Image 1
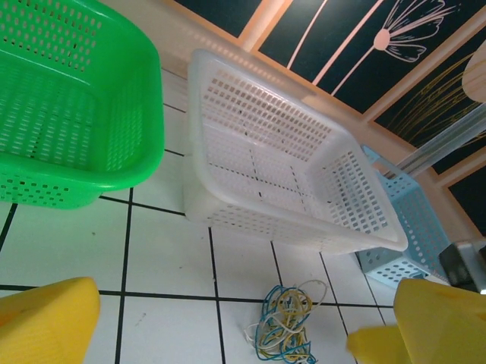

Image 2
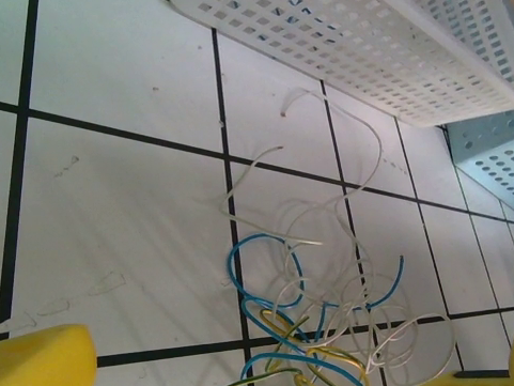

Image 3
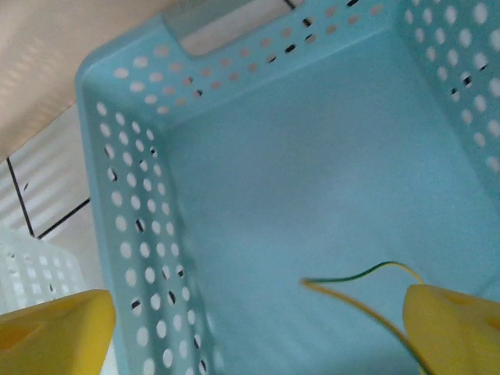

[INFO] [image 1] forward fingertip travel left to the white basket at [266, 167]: 41.5 centimeters
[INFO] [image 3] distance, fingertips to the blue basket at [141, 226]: 11.6 centimeters
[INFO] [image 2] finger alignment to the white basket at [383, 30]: 4.9 centimeters right / 4.7 centimeters up
